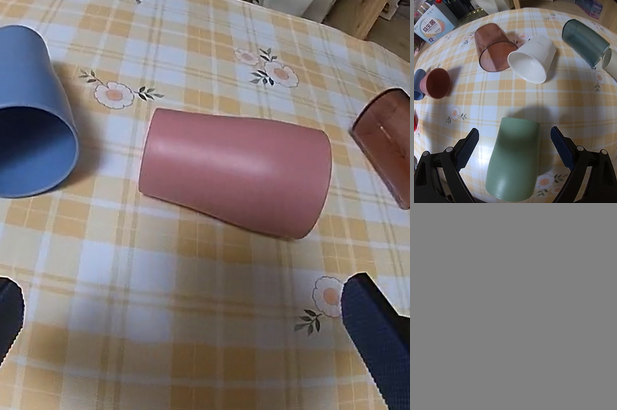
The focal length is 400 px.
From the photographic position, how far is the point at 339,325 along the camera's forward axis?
241 millimetres

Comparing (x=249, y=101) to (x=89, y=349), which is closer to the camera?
(x=89, y=349)

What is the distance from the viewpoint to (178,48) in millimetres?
345

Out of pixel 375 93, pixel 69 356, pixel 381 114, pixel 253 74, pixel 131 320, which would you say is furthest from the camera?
pixel 375 93

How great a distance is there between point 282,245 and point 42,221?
0.504ft

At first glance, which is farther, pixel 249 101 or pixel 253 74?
pixel 253 74

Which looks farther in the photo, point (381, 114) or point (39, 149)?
point (381, 114)

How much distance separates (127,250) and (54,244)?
0.042 metres

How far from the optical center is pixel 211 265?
0.779ft

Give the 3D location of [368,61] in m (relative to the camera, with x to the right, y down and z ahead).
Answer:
(0.215, -0.181, 0.457)

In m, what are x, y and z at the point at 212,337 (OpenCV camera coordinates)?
(0.005, 0.074, 0.213)

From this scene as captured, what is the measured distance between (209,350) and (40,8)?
329 millimetres

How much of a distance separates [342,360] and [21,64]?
264 millimetres

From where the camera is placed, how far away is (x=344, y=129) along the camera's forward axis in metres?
0.355

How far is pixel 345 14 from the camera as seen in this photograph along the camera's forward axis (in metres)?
0.479

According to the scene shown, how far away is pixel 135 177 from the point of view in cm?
25.4

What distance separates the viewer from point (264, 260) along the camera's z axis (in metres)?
0.250

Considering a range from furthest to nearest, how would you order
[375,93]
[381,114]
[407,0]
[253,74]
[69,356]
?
[407,0] > [375,93] > [253,74] > [381,114] > [69,356]

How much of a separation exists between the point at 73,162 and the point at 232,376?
0.486 ft

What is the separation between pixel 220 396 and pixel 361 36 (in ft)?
1.559

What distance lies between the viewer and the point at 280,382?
0.686 ft

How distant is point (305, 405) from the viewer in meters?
0.205

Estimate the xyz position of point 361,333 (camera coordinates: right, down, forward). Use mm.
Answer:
(44, 37, 100)
